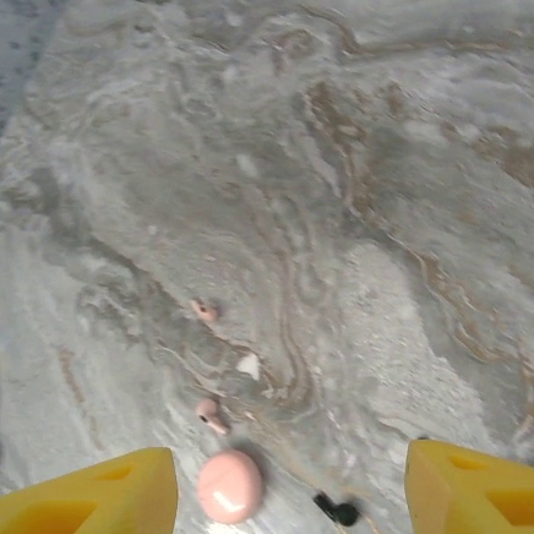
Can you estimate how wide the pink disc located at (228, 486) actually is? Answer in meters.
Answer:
0.049 meters
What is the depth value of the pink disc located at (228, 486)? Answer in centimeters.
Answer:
32.8 centimeters
